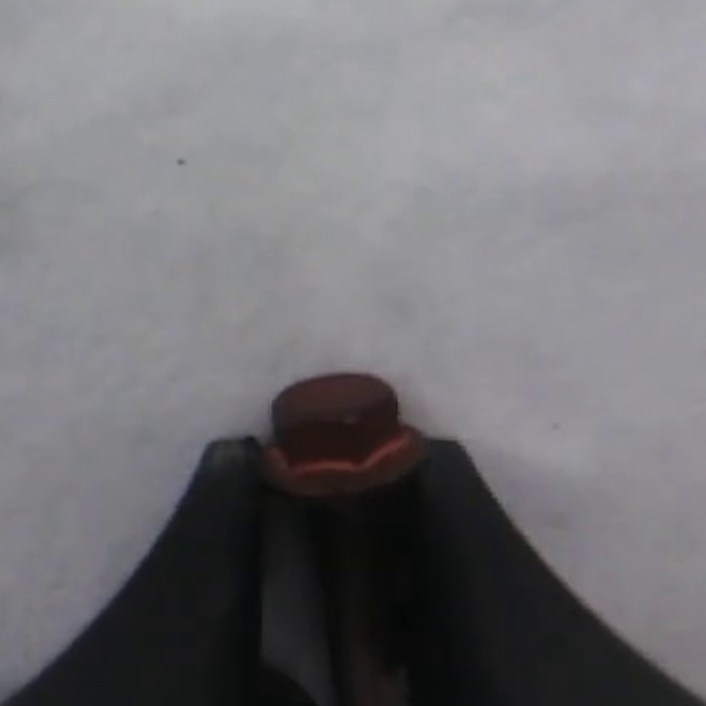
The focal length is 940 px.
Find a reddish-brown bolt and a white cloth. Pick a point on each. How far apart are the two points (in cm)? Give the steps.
Reddish-brown bolt: pixel (334, 421), depth ≈ 10.3 cm
White cloth: pixel (282, 86), depth ≈ 10.8 cm
Gap across the image ≈ 3.8 cm
Depth gap = 10.8 - 10.3 = 0.5 cm
Total distance = sqrt(gap across the image^2 + depth gap^2) = sqrt(3.8^2 + 0.5^2) = 3.8 cm
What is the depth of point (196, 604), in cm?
7.5
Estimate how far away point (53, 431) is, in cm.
11.5
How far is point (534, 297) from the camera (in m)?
0.112
